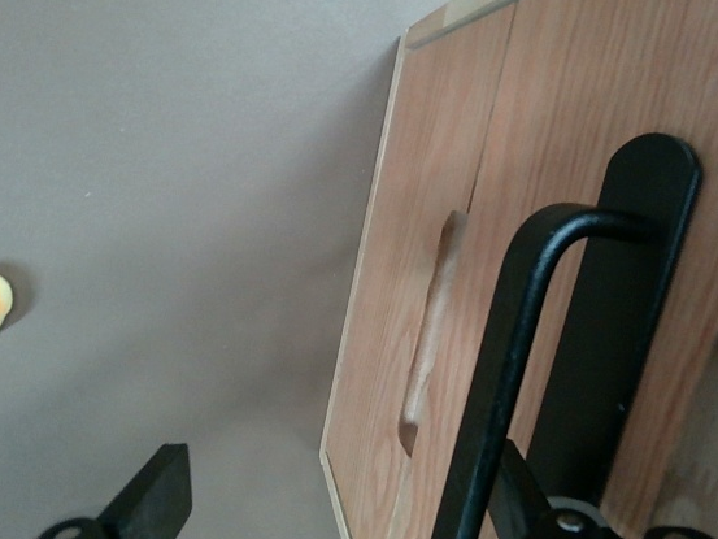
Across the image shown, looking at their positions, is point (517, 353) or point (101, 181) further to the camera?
point (101, 181)

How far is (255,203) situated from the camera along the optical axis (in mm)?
354

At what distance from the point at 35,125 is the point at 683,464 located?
364 millimetres

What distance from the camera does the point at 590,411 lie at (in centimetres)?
13.4

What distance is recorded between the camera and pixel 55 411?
14.20 inches

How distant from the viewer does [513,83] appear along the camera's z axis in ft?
0.633

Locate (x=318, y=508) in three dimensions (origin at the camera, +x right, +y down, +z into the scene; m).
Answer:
(-0.034, 0.205, 0.433)

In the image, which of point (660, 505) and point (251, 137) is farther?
point (251, 137)

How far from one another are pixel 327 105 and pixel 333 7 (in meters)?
0.063

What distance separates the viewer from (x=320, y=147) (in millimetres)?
354

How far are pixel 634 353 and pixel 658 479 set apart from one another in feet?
0.096

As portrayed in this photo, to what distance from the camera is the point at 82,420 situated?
0.367 meters

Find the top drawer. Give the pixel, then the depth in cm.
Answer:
[577,88], 15.7 cm

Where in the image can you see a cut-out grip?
(426, 335)

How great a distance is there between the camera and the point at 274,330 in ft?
1.251

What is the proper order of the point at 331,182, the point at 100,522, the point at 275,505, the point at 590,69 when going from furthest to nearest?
the point at 275,505 → the point at 331,182 → the point at 590,69 → the point at 100,522

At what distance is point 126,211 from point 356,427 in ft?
0.685

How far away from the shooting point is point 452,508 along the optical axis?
0.134 metres

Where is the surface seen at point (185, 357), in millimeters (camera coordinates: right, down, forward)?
(-127, 65, 372)
